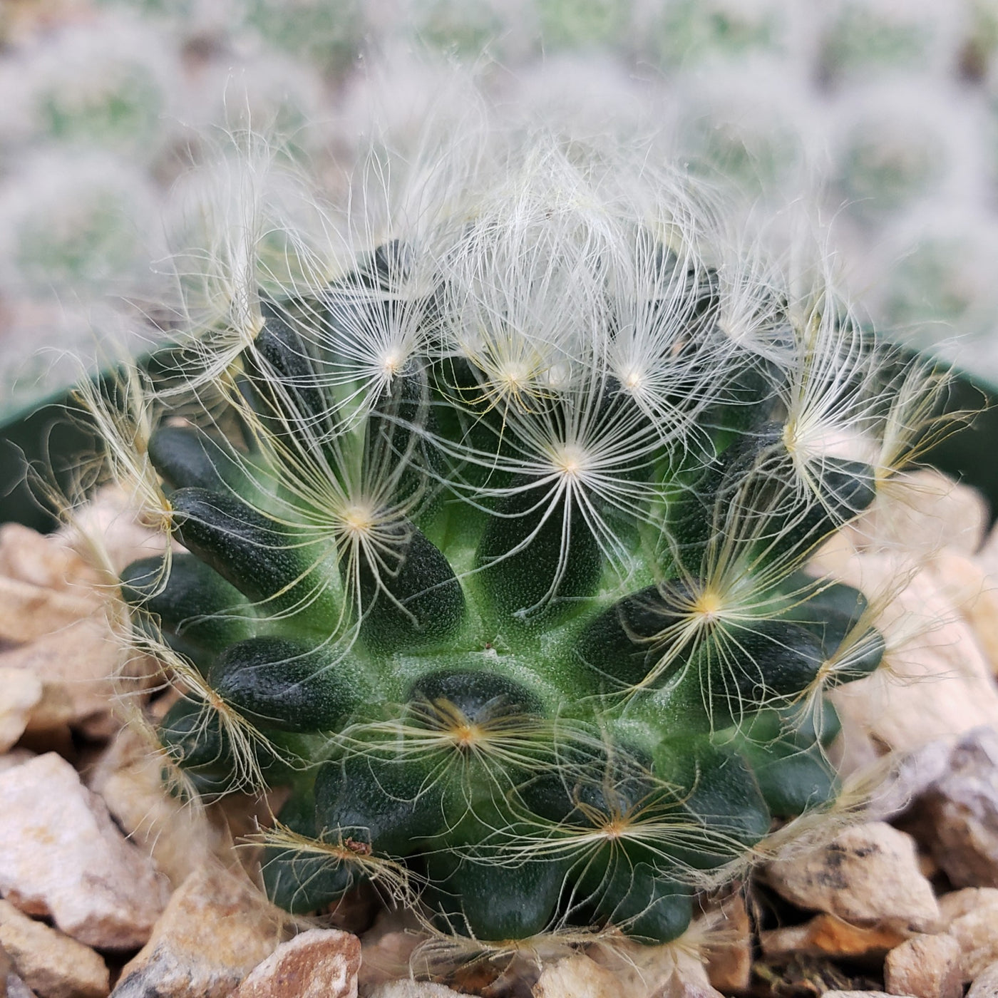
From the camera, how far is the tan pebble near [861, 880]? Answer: 7.6 cm
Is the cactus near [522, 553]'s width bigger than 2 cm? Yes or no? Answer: Yes
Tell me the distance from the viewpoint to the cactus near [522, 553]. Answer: 6.6 cm
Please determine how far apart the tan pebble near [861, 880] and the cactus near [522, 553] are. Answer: 2.5 cm
